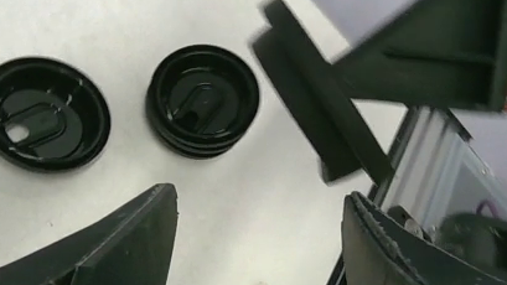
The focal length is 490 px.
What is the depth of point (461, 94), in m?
0.22
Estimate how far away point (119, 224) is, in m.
0.11
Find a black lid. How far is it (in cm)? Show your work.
Position in the image: (44, 115)
Opposite edges: (43, 58), (43, 171)
Size in pixels = 171 - 58 = 113 px
Real size ≈ 8.3 cm
Depth = focal length * real size / size in pixels = 490 * 8.3 / 113 = 36.0 cm
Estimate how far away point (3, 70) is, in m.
0.33
